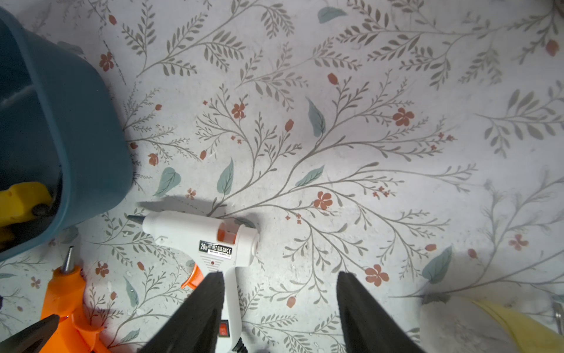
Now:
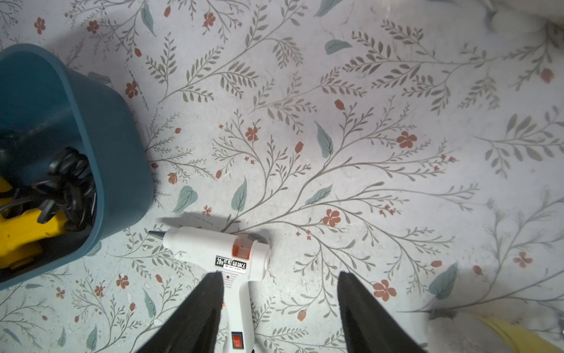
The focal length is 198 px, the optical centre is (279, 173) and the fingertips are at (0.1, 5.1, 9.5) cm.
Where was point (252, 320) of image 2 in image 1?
[239, 307]
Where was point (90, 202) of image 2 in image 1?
[60, 185]
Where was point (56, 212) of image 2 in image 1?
[22, 196]
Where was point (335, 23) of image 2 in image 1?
out of view
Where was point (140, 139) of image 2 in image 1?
[117, 117]
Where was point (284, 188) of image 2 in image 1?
[273, 169]
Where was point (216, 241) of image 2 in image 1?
[200, 225]
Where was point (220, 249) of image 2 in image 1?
[204, 234]
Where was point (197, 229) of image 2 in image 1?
[180, 213]
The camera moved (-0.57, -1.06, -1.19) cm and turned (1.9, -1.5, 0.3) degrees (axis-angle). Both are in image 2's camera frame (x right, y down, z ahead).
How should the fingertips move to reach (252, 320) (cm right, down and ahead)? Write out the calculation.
Same point in image 1: (239, 307)
Lens distortion: small
With the camera's turn undone = (239, 307) rotated by (-1.9, 1.5, -0.3) degrees = (244, 316)
Parallax in x = 244 - 252 = -8 px, too small to triangulate
Depth by eye ≈ 19.6 cm
Right of the camera ≈ -2.7 cm
Down from the camera ≈ 13.6 cm
Offset = (right, down, depth) - fingertips = (-2.7, 13.6, 19.6) - (0.1, 5.1, 9.5) = (-2.8, 8.5, 10.1) cm
If I closed now, would that point be between the fingertips? no
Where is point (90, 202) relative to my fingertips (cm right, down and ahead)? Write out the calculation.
Same point in image 1: (60, 185)
Lens distortion: small
With the camera's turn undone = (60, 185) rotated by (-1.9, 1.5, -0.3) degrees = (71, 192)
Parallax in x = 71 - 90 = -19 px
Pixels from centre = 71 - 279 = -208 px
Depth = (focal length * move right - pixels from centre * move ahead) / parallax = (198 * (-0.57) - (-208) * (-1.19)) / (-19) = (-112.86 - 247.52) / (-19) = -360.38 / (-19) = 19.0 cm
Right of the camera ≈ -18.3 cm
Down from the camera ≈ 2.6 cm
Offset = (right, down, depth) - fingertips = (-18.3, 2.6, 19.0) - (0.1, 5.1, 9.5) = (-18.4, -2.5, 9.5) cm
If I closed now, would that point be between the fingertips? no
